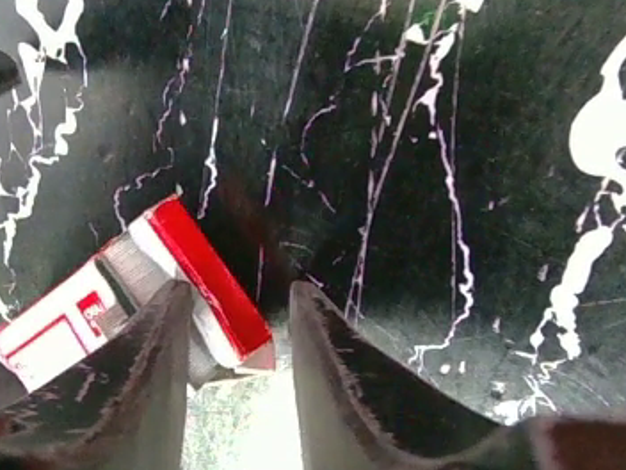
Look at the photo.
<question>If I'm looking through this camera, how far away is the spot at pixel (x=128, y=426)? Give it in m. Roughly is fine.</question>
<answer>0.08</answer>
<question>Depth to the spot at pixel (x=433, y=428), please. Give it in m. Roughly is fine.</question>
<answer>0.08</answer>
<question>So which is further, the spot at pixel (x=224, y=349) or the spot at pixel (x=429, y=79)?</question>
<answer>spot at pixel (x=224, y=349)</answer>
